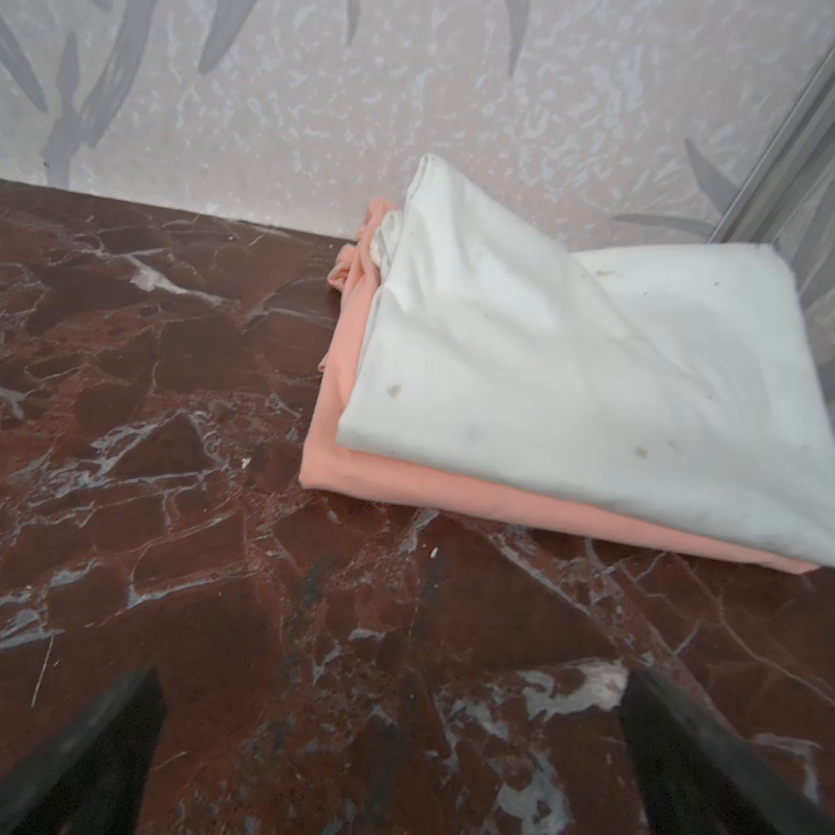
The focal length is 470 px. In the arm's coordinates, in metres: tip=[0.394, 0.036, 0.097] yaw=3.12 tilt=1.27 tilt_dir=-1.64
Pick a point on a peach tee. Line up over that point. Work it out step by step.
Peach tee: pixel (457, 491)
Spot straight below the gripper: (340, 790)
Offset right in the image: about 0.047 m
Offset up in the image: about 0.104 m
Image right, in the arm's axes = (cos(yaw), sin(yaw)) = (cos(3.12), sin(3.12)) = (-1.000, 0.022)
Image up, in the arm's axes = (-sin(yaw), cos(yaw)) = (-0.022, -1.000)
Move = offset right * image right + offset up * image up = 0.047 * (-1.000, 0.022) + 0.104 * (-0.022, -1.000) = (-0.049, -0.103) m
Goal = tip + move = (0.394, 0.036) + (-0.049, -0.103) = (0.345, -0.067) m
Length of the move = sqrt((-0.049)^2 + (-0.103)^2) = 0.114 m
Lined up already (within 0.02 m)? 0.114 >= 0.02, so no
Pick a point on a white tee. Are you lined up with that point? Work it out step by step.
White tee: pixel (602, 376)
Spot straight below the gripper: (340, 790)
Offset right in the image: about 0.125 m
Offset up in the image: about 0.161 m
Image right, in the arm's axes = (cos(yaw), sin(yaw)) = (cos(3.12), sin(3.12)) = (-1.000, 0.022)
Image up, in the arm's axes = (-sin(yaw), cos(yaw)) = (-0.022, -1.000)
Move = offset right * image right + offset up * image up = 0.125 * (-1.000, 0.022) + 0.161 * (-0.022, -1.000) = (-0.129, -0.158) m
Goal = tip + move = (0.394, 0.036) + (-0.129, -0.158) = (0.265, -0.122) m
Length of the move = sqrt((-0.129)^2 + (-0.158)^2) = 0.204 m
Lined up (within 0.02 m)? 0.204 >= 0.02, so no
